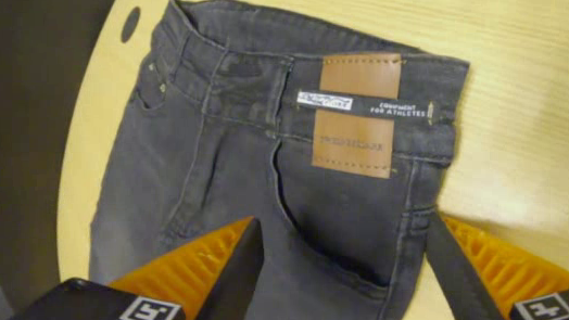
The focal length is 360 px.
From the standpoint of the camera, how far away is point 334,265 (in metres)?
0.165

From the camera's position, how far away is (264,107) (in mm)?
192

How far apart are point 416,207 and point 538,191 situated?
2.02 inches

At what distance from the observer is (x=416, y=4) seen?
146 mm

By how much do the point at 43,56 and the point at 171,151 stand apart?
0.389 metres

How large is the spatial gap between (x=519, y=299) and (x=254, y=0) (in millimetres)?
249

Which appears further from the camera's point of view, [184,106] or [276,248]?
[184,106]

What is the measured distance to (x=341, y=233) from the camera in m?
0.163

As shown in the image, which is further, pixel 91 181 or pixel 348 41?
pixel 91 181

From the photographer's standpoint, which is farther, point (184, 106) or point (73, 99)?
point (73, 99)

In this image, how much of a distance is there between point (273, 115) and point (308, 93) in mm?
28

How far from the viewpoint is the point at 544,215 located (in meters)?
0.109

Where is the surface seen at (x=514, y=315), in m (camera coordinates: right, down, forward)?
(0.053, 0.050, 0.067)

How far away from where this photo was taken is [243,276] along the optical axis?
0.128 m

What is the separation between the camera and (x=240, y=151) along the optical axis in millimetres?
208

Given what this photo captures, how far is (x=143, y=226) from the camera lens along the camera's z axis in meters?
0.305

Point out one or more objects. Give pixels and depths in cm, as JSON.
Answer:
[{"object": "waistband", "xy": [310, 80], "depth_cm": 16.9}]

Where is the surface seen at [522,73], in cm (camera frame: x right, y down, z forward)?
(9.7, -3.6, 11.5)
